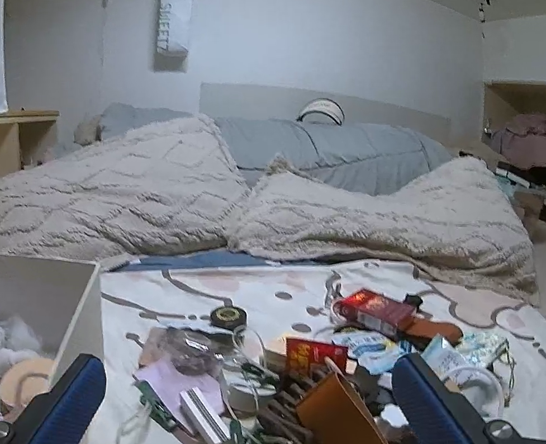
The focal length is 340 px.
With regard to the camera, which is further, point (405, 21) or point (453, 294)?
point (405, 21)

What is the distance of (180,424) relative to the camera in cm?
26.0

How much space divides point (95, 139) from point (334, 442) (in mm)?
953

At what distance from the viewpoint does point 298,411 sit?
240mm

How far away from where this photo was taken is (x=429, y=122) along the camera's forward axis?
57.42 inches

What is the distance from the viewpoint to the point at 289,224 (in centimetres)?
67.5

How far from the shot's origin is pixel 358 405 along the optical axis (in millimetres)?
221

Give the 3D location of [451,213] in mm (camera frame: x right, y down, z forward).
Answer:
(393, -26, 683)

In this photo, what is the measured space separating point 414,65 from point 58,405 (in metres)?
1.67

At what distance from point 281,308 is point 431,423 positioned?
0.41m

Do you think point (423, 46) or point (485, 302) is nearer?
point (485, 302)

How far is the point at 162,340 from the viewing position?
0.35 metres

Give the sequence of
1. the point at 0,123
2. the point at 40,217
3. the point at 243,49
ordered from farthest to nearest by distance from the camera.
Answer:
1. the point at 243,49
2. the point at 0,123
3. the point at 40,217

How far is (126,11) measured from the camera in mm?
1046

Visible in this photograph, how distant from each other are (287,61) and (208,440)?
1.31 m

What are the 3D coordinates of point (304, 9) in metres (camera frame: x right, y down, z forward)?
(0.144, -0.863, 1.199)

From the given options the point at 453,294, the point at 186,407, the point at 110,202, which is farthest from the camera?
the point at 110,202

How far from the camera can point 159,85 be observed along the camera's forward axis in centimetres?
117.3

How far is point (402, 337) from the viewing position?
38.8cm

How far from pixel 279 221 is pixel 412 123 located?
3.559ft

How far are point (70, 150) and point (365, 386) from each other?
86.9cm

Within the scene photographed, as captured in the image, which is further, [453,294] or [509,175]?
[509,175]

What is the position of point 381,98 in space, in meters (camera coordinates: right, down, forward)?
(0.475, -0.542, 1.380)
